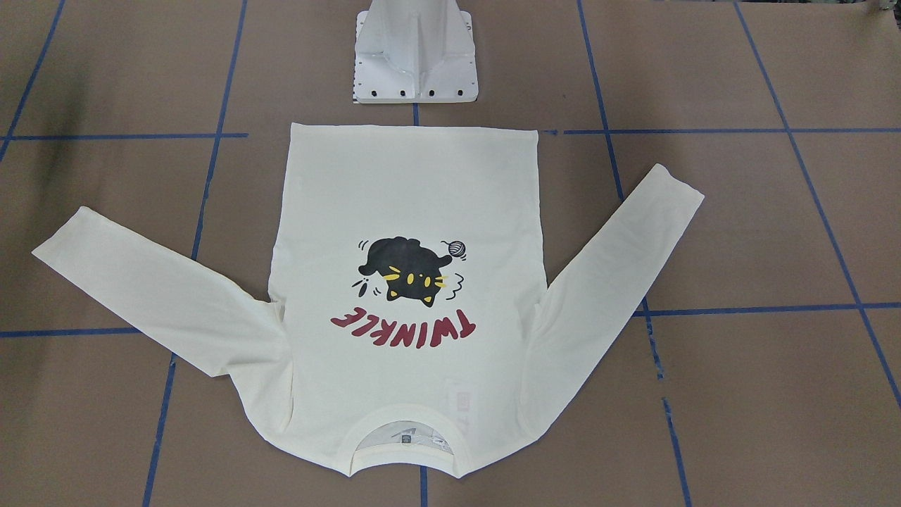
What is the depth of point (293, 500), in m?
0.711
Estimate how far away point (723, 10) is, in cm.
119.7
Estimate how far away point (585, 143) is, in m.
1.012
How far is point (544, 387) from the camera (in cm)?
79.1
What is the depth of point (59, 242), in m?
0.853
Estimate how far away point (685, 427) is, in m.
0.779
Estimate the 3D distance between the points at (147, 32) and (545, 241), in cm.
97.8
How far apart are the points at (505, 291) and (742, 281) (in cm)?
44.3
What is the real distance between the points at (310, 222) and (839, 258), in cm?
100.0
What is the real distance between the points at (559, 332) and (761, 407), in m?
0.349
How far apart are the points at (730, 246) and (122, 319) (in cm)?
108.9
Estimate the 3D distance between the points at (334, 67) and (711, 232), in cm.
85.0
